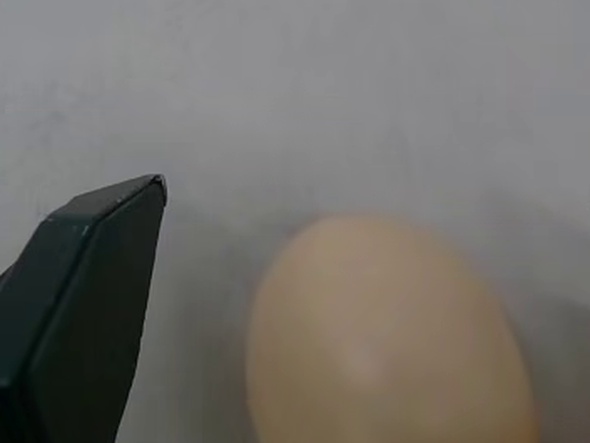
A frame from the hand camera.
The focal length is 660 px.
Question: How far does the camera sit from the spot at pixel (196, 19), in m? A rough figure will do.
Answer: 0.14 m

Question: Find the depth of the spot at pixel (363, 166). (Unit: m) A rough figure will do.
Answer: 0.13 m

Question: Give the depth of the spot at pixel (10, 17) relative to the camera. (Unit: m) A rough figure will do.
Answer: 0.13 m

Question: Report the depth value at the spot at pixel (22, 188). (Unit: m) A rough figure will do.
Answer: 0.12 m

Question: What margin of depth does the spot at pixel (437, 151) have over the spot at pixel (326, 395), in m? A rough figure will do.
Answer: 0.05 m

